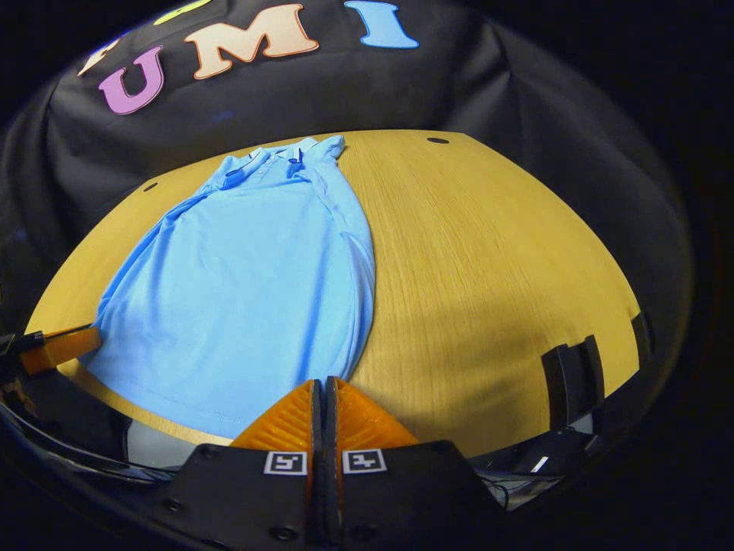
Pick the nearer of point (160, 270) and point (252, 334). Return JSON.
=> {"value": "point (252, 334)"}
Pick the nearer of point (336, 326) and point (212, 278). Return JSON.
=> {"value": "point (336, 326)"}
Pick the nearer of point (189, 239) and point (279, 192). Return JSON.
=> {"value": "point (189, 239)"}
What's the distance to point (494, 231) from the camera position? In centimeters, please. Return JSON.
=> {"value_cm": 25.6}
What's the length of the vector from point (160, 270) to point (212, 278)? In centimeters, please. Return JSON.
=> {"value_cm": 9.4}
